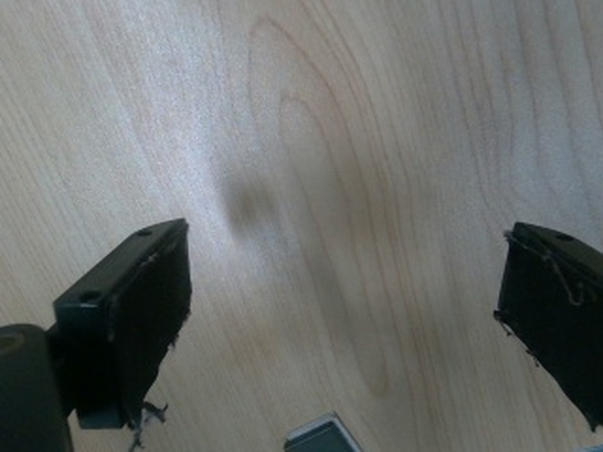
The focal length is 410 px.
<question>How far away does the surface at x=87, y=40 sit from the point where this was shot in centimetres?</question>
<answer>About 11.8 centimetres.</answer>
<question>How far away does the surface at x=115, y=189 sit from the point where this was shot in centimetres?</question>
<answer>About 13.0 centimetres.</answer>
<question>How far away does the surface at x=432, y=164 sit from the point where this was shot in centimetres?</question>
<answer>About 12.3 centimetres.</answer>
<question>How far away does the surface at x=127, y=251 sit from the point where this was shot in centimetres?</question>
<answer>About 7.9 centimetres.</answer>
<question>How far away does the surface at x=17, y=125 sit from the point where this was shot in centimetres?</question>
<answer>About 12.6 centimetres.</answer>
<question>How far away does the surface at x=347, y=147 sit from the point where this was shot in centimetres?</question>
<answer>About 12.3 centimetres.</answer>
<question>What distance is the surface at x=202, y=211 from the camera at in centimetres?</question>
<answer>It's about 13.1 centimetres away.</answer>
